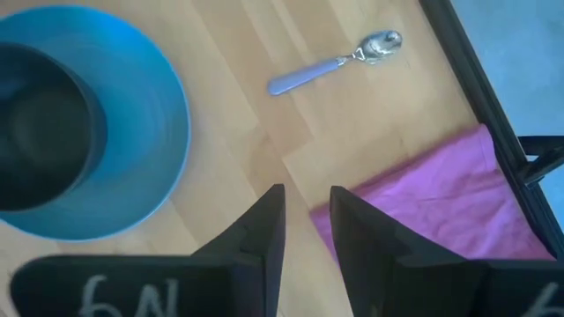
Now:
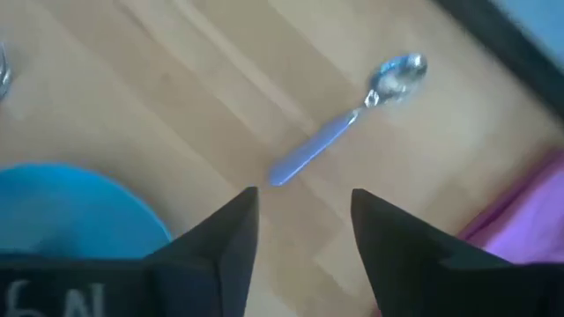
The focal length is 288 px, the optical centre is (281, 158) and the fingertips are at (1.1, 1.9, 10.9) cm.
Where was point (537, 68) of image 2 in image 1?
[467, 69]
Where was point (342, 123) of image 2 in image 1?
[332, 64]
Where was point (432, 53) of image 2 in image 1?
[407, 36]
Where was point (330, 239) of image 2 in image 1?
[298, 147]
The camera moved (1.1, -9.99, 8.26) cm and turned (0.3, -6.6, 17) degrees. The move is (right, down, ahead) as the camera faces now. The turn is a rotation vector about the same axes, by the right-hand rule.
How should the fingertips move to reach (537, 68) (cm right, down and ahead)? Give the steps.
Match in image 1: (467, 69)
Lens distortion: small
Corrected for the turn = (467, 69) rotated by (-0.3, 6.6, -17) degrees = (479, 4)
Shift in y = 4 - 68 = -64 px
Pixels from centre = 4 - 158 = -154 px
Depth = (focal length · move down - pixels from centre · move ahead) / shift = (288 · (-9.99) - (-154) · 8.26) / (-64) = (-2877.12 - (-1272.04)) / (-64) = -1605.08 / (-64) = 25.1 cm
Right of the camera ≈ 22.6 cm
Down from the camera ≈ -8.0 cm
Offset = (right, down, depth) - fingertips = (22.6, -8.0, 25.1) - (1.1, 1.9, 10.9) = (21.5, -9.9, 14.2) cm
Would the fingertips close on that exact spot? no
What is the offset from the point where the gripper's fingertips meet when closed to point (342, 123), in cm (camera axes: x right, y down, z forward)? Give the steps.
Match in image 1: (332, 64)
Lens distortion: small
Corrected for the turn = (332, 64) rotated by (-0.3, 6.6, -17) degrees = (336, 48)
Shift in y = 48 - 123 = -75 px
Pixels from centre = 48 - 158 = -110 px
Depth = (focal length · move down - pixels from centre · move ahead) / shift = (288 · (-9.99) - (-110) · 8.26) / (-75) = (-2877.12 - (-908.6)) / (-75) = -1968.52 / (-75) = 26.2 cm
Right of the camera = (x - centre x) · depth / focal length = (342 - 281) · 26.2 / 288 = 5.5 cm
Down from the camera = (y - centre y) · depth / focal length = (123 - 158) · 26.2 / 288 = -3.2 cm
Offset = (right, down, depth) - fingertips = (5.5, -3.2, 26.2) - (1.1, 1.9, 10.9) = (4.4, -5.1, 15.3) cm
Would the fingertips close on that exact spot? no
